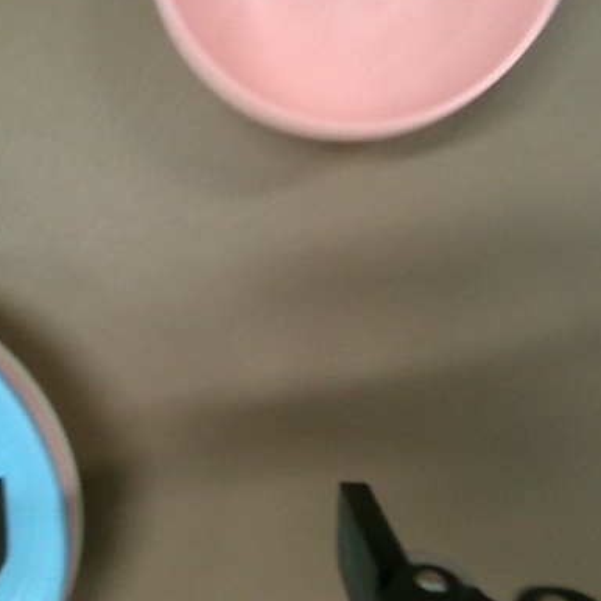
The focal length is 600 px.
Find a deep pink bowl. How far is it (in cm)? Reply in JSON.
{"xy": [362, 7], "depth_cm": 23.5}
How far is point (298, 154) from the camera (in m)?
0.252
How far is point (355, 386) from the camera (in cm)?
26.1
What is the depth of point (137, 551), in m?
0.277
